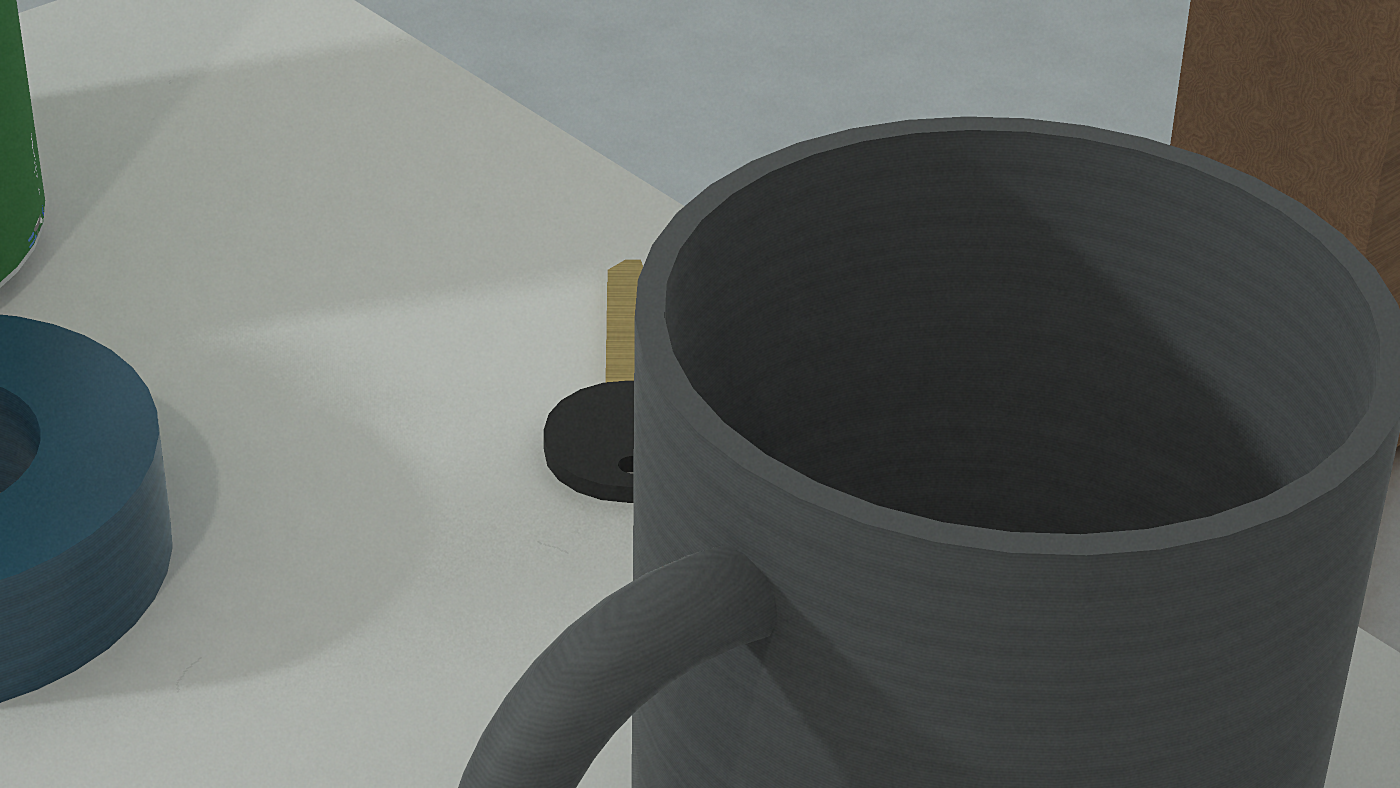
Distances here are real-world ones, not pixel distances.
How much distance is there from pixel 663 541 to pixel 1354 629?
72 mm

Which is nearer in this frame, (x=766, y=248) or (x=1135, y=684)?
(x=1135, y=684)

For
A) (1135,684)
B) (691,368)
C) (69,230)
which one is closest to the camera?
(1135,684)

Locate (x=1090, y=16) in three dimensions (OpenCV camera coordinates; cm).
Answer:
(34.9, -33.7, 241.8)

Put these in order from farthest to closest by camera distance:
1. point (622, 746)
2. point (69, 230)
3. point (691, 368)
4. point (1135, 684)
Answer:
point (69, 230) → point (622, 746) → point (691, 368) → point (1135, 684)

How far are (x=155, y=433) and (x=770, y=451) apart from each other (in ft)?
0.286

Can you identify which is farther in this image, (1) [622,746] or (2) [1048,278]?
(1) [622,746]

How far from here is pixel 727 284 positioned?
29.8cm

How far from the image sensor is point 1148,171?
0.989 feet

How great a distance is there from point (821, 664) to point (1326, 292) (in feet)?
0.235

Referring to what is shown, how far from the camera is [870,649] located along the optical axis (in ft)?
0.834

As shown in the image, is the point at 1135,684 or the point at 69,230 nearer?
the point at 1135,684

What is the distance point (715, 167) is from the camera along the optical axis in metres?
2.195

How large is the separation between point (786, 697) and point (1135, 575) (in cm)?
3.8

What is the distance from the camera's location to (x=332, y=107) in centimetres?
46.2

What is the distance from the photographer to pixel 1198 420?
0.314 meters

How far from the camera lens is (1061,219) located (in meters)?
0.309

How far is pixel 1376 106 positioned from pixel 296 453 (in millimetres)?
1394

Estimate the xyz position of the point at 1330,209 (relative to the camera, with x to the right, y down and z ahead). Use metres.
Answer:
(0.405, -0.119, 1.740)

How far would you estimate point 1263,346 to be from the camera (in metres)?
0.300

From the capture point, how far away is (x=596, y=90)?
90.28 inches

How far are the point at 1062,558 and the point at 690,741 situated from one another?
5.4 cm

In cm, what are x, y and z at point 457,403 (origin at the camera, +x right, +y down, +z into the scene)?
(-3.5, 0.1, 39.4)
